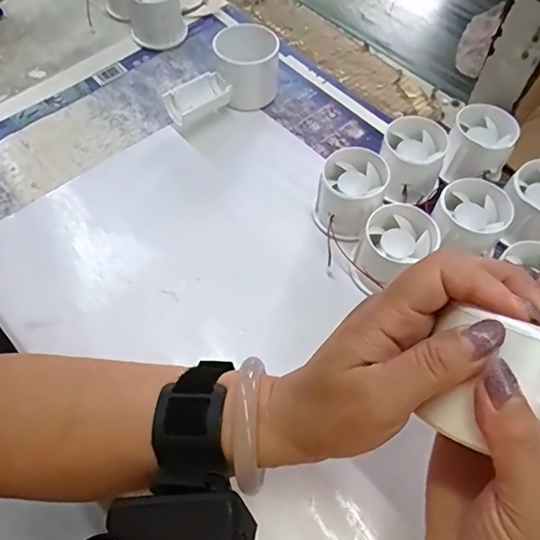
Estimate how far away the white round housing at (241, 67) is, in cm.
45.9
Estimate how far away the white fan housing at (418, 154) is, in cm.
40.1
